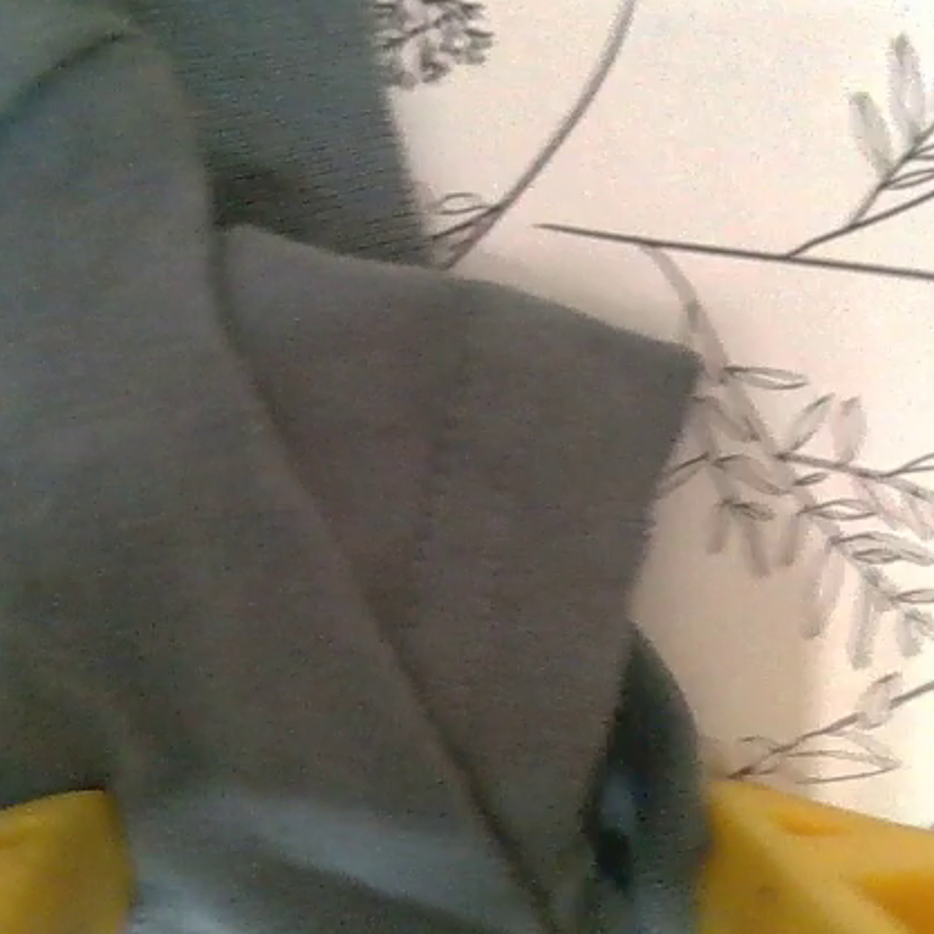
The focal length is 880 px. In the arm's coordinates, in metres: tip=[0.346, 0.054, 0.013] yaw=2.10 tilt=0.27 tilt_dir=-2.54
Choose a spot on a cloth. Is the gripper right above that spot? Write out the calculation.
Cloth: pixel (77, 478)
Where the gripper would land: (400, 827)
Offset right in the image ≈ -0.032 m
Offset up in the image ≈ 0.038 m
Image right, in the arm's axes = (cos(yaw), sin(yaw)) = (cos(2.10), sin(2.10)) = (-0.505, 0.863)
Image up, in the arm's axes = (-sin(yaw), cos(yaw)) = (-0.863, -0.505)
Move = offset right · image right + offset up · image up = -0.032 · (-0.505, 0.863) + 0.038 · (-0.863, -0.505) = (-0.017, -0.047) m
Target = tip + move = (0.346, 0.054) + (-0.017, -0.047) = (0.329, 0.007) m
Length of the move = √((-0.017)² + (-0.047)²) = 0.050 m
Lined up (within 0.02 m)? 0.050 ≥ 0.02, so no
